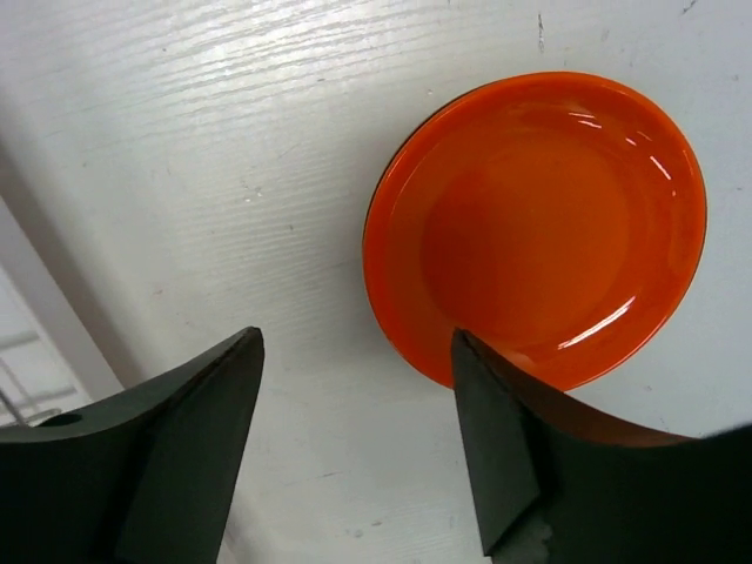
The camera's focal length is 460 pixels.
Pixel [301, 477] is 0 millimeters above the table.
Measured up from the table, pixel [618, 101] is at 29 millimeters.
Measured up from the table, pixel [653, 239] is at 17 millimeters.
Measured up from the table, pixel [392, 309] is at 25 millimeters.
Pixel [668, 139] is 31 millimeters above the table.
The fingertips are 87 millimeters off the table.
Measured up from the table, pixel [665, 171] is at 25 millimeters.
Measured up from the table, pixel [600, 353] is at 24 millimeters.
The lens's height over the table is 218 millimeters.
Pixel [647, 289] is 20 millimeters above the table.
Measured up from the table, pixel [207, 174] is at 0 millimeters.
